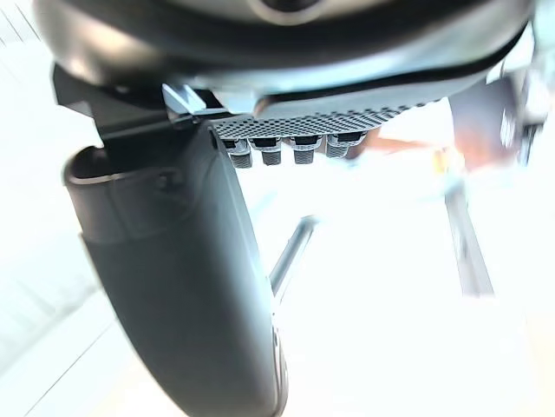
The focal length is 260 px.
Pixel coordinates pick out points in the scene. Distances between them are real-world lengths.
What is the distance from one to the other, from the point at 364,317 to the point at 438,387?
1.012 ft

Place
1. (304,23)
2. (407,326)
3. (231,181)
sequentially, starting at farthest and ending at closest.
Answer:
(407,326) > (231,181) > (304,23)

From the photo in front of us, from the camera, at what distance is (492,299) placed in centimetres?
75.8

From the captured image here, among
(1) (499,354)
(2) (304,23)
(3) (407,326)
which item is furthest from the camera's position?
(3) (407,326)

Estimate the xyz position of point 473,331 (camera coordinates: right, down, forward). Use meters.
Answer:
(0.523, 0.323, 0.711)

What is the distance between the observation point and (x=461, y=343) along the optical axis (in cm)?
70.3

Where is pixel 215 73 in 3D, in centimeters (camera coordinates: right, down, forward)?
(-1.2, -2.6, 5.0)

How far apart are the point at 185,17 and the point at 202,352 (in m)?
0.066

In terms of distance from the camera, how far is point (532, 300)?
0.702 m

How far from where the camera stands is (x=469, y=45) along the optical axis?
0.147ft

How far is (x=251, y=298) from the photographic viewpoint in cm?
6.7

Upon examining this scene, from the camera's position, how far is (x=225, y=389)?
67 mm

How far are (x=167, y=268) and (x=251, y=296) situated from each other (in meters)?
0.023

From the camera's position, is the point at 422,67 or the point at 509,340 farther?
the point at 509,340

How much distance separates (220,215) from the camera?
5.9cm

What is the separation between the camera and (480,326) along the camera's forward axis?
710 millimetres

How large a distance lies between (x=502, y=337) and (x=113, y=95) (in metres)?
0.904

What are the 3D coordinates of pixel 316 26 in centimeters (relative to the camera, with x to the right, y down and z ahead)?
(0.6, -3.0, 4.3)

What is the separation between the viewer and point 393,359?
30.23 inches

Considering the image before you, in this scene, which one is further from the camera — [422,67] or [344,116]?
[344,116]

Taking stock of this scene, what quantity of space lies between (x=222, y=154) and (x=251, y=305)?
0.127 feet

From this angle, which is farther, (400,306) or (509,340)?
(400,306)

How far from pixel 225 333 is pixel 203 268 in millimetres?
18
